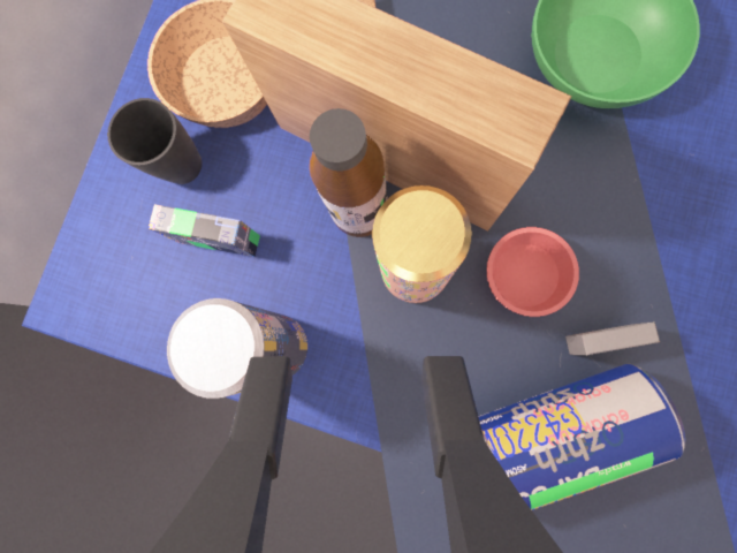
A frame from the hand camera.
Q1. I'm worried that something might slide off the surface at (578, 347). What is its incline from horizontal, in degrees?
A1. 89

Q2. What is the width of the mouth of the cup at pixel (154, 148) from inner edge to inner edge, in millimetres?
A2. 47

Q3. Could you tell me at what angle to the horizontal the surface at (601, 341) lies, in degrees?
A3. 0

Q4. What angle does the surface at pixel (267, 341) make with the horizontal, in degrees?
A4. 89

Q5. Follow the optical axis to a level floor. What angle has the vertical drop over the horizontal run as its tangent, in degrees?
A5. 81

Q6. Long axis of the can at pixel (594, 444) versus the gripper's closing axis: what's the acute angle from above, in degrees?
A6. 19

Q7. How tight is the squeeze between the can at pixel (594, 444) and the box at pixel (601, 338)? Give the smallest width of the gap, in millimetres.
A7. 11

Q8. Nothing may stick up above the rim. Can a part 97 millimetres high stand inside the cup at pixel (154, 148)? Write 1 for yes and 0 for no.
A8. 0

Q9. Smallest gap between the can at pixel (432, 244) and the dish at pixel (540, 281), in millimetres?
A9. 26

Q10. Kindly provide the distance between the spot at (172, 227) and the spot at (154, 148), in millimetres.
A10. 90

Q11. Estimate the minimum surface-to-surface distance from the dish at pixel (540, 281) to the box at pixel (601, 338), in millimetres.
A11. 22

